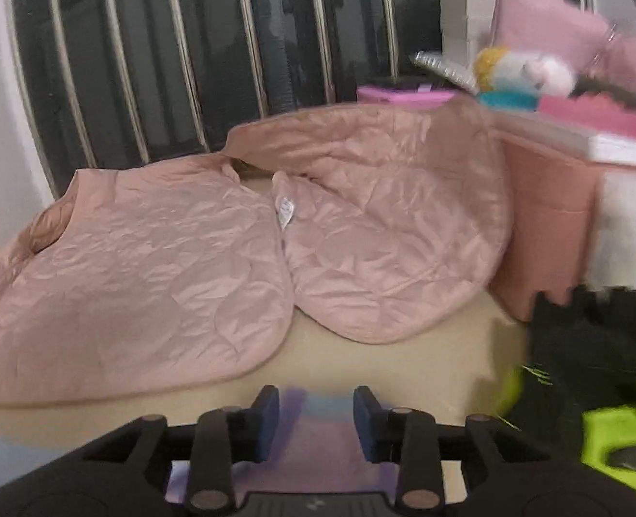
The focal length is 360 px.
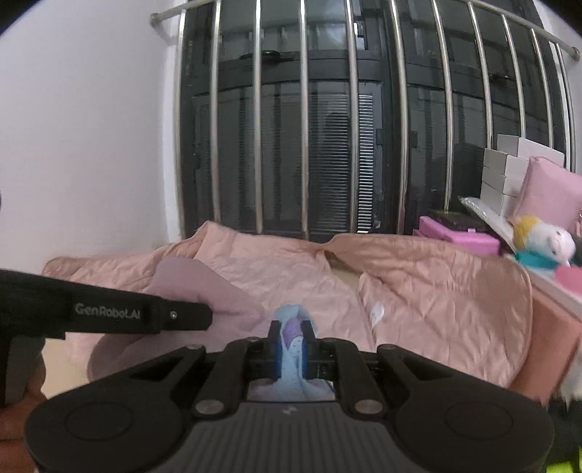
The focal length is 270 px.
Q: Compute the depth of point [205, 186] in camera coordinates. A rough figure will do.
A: about 0.89 metres
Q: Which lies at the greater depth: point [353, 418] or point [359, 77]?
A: point [359, 77]
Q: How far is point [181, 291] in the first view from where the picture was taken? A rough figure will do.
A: about 0.34 metres
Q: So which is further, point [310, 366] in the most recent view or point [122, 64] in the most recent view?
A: point [122, 64] in the most recent view
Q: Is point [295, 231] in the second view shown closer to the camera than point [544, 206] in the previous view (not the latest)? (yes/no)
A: no
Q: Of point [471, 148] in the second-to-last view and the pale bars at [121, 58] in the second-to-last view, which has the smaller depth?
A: point [471, 148] in the second-to-last view
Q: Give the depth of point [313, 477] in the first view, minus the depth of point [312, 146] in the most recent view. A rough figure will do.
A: -0.59 metres
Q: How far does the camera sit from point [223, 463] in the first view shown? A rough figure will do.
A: about 0.06 metres
